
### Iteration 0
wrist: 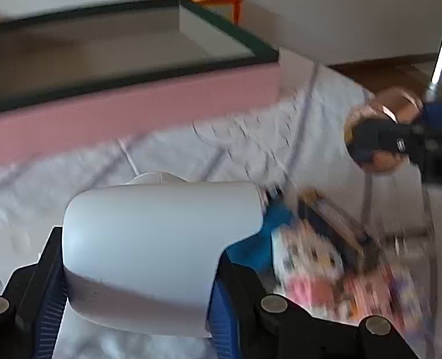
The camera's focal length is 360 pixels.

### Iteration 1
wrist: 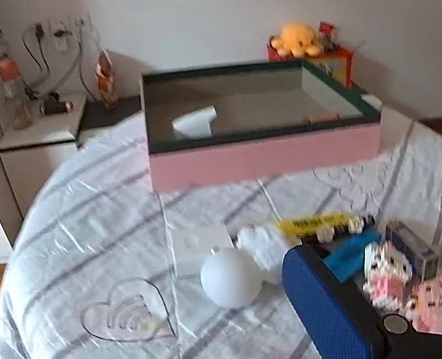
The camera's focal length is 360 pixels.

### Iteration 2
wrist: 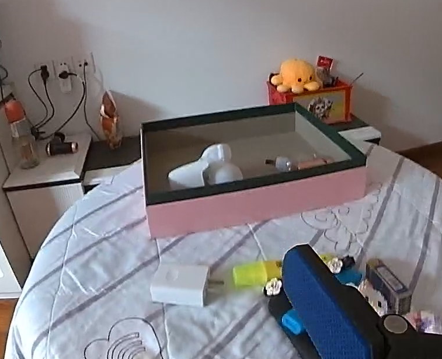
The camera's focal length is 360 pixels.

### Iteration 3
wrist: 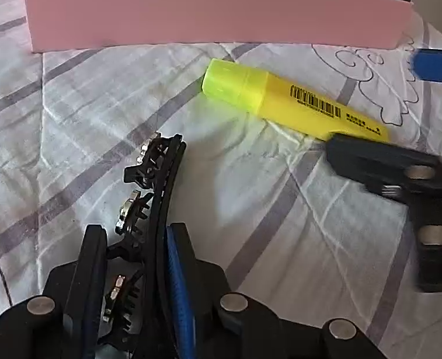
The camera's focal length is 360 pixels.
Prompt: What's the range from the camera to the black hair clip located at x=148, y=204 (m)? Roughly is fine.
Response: 0.13 m

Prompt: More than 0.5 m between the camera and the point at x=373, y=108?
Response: nope

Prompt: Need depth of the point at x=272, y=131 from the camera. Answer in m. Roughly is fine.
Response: 0.17 m

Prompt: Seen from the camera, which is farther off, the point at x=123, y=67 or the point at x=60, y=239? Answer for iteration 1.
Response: the point at x=123, y=67

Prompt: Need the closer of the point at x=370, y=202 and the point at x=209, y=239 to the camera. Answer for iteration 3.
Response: the point at x=209, y=239

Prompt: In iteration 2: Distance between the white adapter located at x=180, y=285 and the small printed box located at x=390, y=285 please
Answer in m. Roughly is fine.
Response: 0.19 m

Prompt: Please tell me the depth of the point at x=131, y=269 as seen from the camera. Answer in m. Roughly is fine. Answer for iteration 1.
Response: 0.29 m

